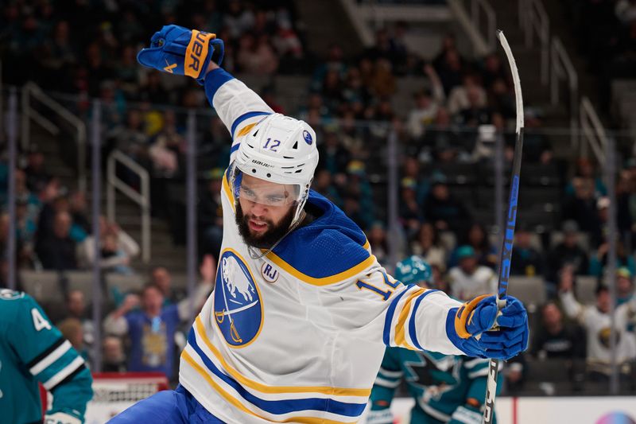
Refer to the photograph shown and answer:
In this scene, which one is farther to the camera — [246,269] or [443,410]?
[443,410]

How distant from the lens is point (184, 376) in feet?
18.4

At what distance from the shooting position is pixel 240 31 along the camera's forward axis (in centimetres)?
1979

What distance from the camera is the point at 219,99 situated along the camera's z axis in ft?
21.6

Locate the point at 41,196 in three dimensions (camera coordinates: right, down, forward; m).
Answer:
(-1.74, -0.09, 12.65)

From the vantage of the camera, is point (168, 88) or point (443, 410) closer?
point (443, 410)

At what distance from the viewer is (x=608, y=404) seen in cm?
1027

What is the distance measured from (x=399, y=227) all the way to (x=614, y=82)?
797 cm

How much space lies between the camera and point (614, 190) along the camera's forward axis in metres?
13.9

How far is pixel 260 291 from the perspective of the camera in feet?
17.7

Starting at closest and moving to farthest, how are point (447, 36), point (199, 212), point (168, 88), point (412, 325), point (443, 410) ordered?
point (412, 325)
point (443, 410)
point (199, 212)
point (168, 88)
point (447, 36)

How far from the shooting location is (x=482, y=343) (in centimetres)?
463

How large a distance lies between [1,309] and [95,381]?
12.1 feet

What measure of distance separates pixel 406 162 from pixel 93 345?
2.63 metres

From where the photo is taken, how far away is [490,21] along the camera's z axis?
23.0 meters

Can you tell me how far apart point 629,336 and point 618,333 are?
0.08 meters

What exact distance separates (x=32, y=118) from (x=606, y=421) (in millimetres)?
4387

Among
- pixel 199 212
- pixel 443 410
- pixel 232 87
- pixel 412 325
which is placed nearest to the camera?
pixel 412 325

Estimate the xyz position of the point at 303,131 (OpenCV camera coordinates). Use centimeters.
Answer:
(-4, -22, 547)

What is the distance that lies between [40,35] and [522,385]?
659cm

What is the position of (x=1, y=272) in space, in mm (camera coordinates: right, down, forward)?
(-1911, 364, 12140)

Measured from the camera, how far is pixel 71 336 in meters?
11.5

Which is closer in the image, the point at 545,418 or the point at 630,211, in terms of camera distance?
the point at 545,418
